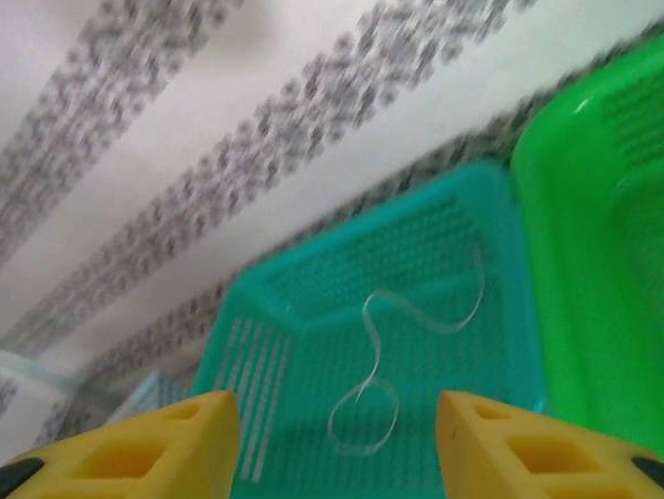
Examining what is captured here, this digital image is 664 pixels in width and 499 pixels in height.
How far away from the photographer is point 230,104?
382 millimetres

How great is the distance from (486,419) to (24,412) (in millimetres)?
909

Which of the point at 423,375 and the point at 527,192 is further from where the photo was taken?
the point at 423,375

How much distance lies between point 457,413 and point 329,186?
372 millimetres

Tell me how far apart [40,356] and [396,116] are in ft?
2.448

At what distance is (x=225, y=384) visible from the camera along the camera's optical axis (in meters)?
0.474

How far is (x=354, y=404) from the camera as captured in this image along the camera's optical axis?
0.434m

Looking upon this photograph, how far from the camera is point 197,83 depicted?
14.53 inches

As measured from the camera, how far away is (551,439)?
0.071 metres

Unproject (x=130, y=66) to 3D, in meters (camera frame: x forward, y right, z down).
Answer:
(0.362, -0.167, -0.151)

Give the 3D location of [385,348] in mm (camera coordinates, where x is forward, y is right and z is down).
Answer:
(446, 54, 100)

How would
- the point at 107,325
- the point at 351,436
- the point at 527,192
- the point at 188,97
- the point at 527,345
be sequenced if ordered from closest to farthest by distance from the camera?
the point at 527,345 → the point at 527,192 → the point at 188,97 → the point at 351,436 → the point at 107,325

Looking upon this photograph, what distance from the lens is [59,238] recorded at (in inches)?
20.94

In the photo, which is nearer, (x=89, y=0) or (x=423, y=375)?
(x=89, y=0)

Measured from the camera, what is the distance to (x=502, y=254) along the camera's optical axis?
11.11 inches

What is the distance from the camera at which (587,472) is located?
0.200 feet

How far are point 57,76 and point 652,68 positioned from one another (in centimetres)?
46.5

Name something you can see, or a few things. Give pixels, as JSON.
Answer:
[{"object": "single white cable", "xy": [377, 354]}]
